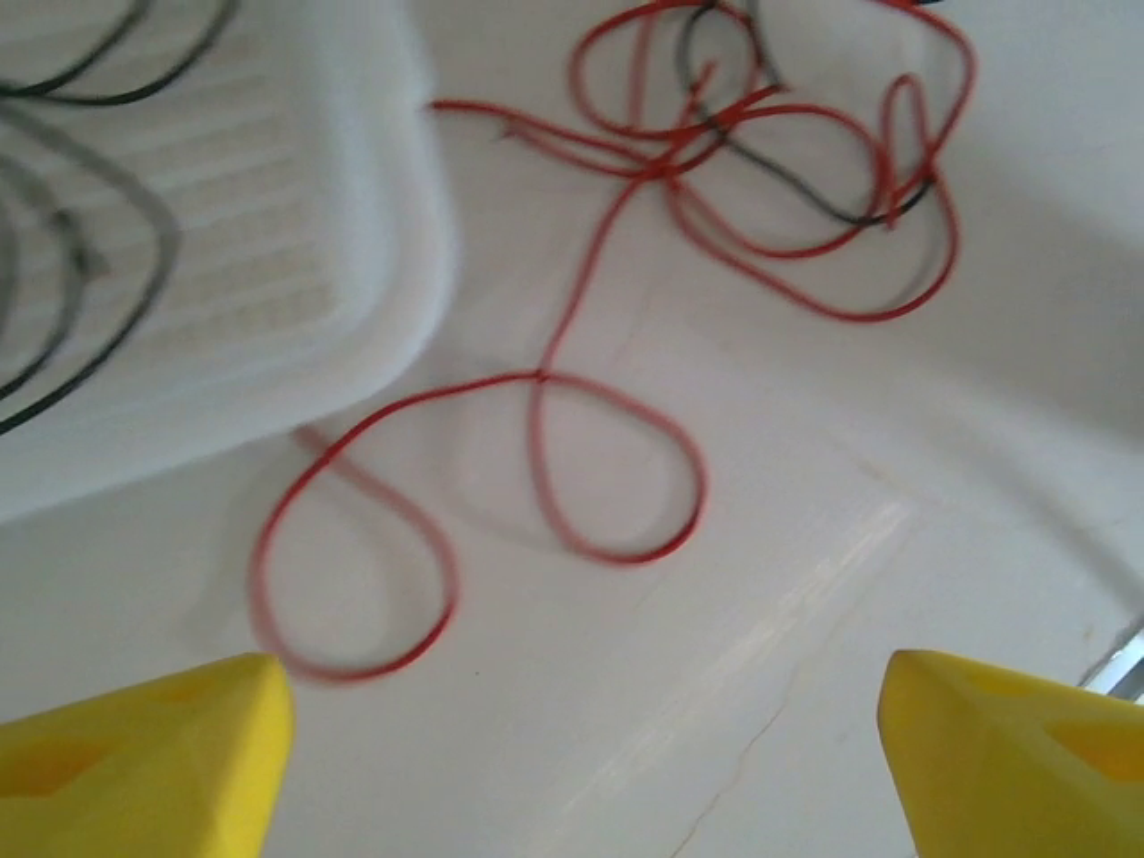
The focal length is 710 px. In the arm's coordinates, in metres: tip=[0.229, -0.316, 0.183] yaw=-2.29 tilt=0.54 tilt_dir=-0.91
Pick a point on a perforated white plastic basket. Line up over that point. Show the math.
Perforated white plastic basket: at (288, 152)
Spot straight below the gripper: (535, 562)
Offset right in the picture: about -0.087 m
Offset up in the picture: about 0.146 m
Picture right, in the arm's axes = (cos(yaw), sin(yaw)) = (cos(-2.29), sin(-2.29)) = (-0.659, -0.752)
Picture up, in the arm's axes = (-sin(yaw), cos(yaw)) = (0.752, -0.659)
Move = offset right * picture right + offset up * picture up = -0.087 * (-0.659, -0.752) + 0.146 * (0.752, -0.659) = (0.167, -0.031) m
Goal = tip + move = (0.229, -0.316) + (0.167, -0.031) = (0.396, -0.347) m
Length of the move = sqrt(0.167^2 + (-0.031)^2) = 0.170 m
Lined up to begin with (within 0.02 m)? 0.170 >= 0.02, so no
